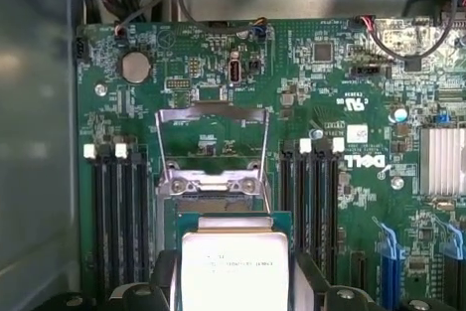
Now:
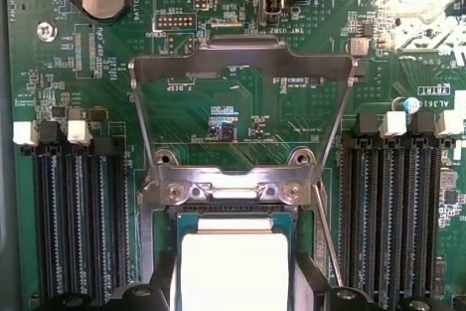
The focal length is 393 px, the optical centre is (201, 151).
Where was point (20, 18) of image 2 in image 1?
[85, 82]
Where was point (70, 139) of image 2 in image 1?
[116, 155]
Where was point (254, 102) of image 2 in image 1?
[226, 132]
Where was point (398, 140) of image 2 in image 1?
[308, 155]
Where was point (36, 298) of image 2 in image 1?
[90, 254]
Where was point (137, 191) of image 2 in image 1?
[154, 186]
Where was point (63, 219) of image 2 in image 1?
[109, 203]
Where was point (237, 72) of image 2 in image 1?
[215, 115]
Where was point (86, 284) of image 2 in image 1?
[123, 245]
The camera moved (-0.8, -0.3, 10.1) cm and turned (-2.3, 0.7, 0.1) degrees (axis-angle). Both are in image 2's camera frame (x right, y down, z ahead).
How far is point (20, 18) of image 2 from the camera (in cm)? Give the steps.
In image 1: (85, 82)
Lens distortion: small
Corrected for the turn = (85, 82) rotated by (2.3, -0.7, -0.1) degrees = (79, 66)
Disparity in x = 79 - 20 = 59 px
Pixels from centre = 79 - 201 = -122 px
Depth = (focal length × move right - pixels from centre × move ahead) / disparity = (393 × (-0.8) - (-122) × 10.1) / 59 = (-314.4 - (-1232.2)) / 59 = 917.8 / 59 = 15.6 cm
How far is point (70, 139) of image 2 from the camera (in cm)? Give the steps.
In image 1: (116, 155)
Lens distortion: small
Corrected for the turn = (116, 155) rotated by (2.3, -0.7, -0.1) degrees = (111, 139)
Disparity in x = 111 - 70 = 41 px
Pixels from centre = 111 - 201 = -90 px
Depth = (focal length × move right - pixels from centre × move ahead) / disparity = (393 × (-0.8) - (-90) × 10.1) / 41 = (-314.4 - (-909)) / 41 = 594.6 / 41 = 14.5 cm
